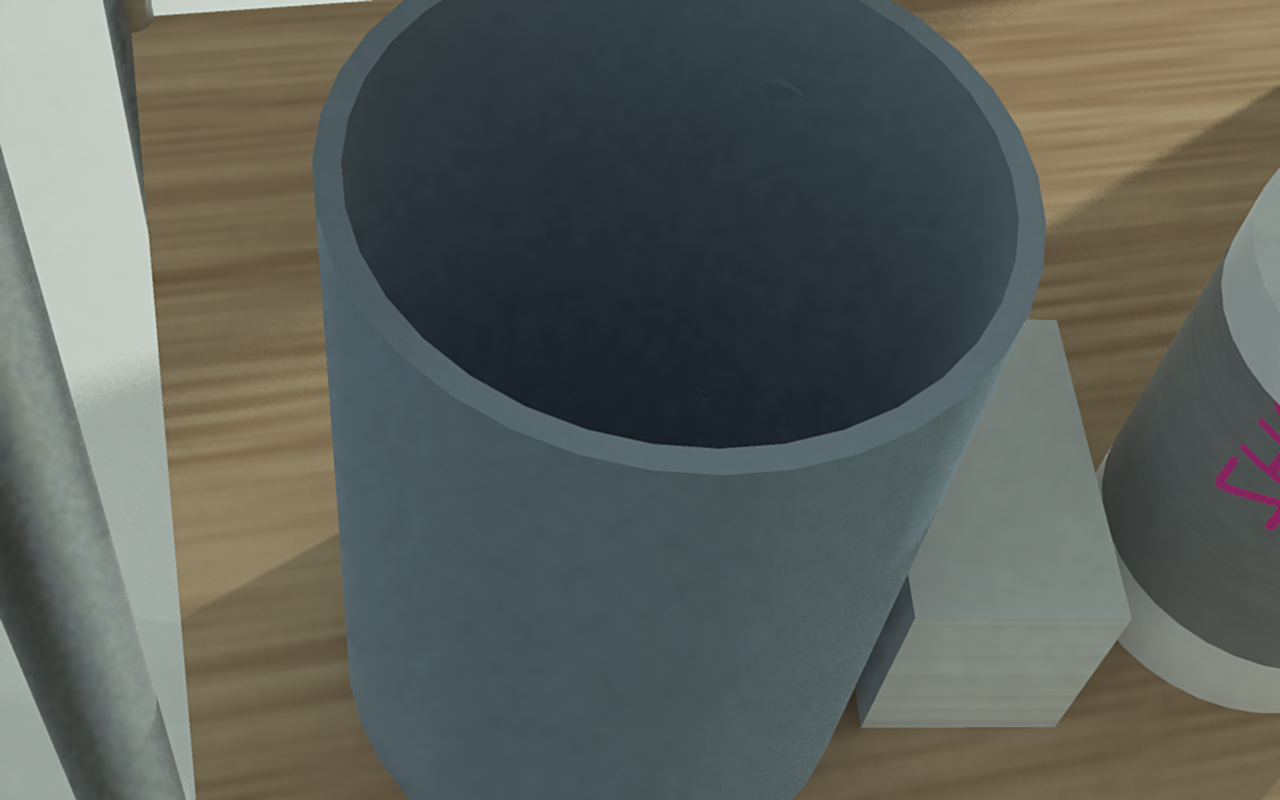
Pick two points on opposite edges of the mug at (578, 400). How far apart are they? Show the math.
True size ≈ 7.3 cm
Edge pixels: (329, 400), (988, 400)
Size in pixels = 988 - 329 = 659 px
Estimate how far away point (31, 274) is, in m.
0.098
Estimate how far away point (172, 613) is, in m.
0.562
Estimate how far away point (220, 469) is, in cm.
27.9
